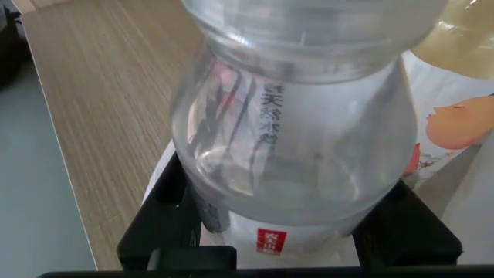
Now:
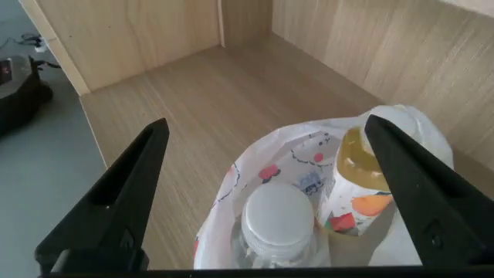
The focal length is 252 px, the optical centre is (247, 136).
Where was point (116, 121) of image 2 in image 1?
[66, 43]
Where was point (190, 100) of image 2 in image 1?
[167, 17]
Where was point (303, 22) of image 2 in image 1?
out of view
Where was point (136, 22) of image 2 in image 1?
out of view
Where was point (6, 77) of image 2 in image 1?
out of view
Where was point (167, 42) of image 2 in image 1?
out of view
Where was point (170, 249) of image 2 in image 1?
[123, 205]
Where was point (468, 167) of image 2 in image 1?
out of view
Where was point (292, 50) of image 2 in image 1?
out of view
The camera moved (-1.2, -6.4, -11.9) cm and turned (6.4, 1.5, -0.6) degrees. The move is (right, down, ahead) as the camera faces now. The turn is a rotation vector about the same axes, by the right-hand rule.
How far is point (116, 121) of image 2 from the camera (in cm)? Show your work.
Same point in image 1: (66, 43)
Lens distortion: small
Without the rotation = (66, 43) rotated by (-6.4, -1.5, 0.6) degrees = (63, 71)
Parallax in x = 63 - 116 = -53 px
Pixels from centre = 63 - 247 = -184 px
Depth = (focal length × move right - pixels from centre × move ahead) / parallax = (252 × (-1.2) - (-184) × (-11.9)) / (-53) = (-302.4 - 2189.6) / (-53) = -2492 / (-53) = 47.0 cm
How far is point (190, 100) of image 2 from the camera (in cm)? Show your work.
Same point in image 1: (167, 17)
Lens distortion: small
Without the rotation = (167, 17) rotated by (-6.4, -1.5, 0.6) degrees = (165, 48)
Parallax in y = 48 - 100 = -52 px
Pixels from centre = 48 - 136 = -88 px
Depth = (focal length × move down - pixels from centre × move ahead) / parallax = (252 × (-6.4) - (-88) × (-11.9)) / (-52) = (-1612.8 - 1047.2) / (-52) = -2660 / (-52) = 51.2 cm
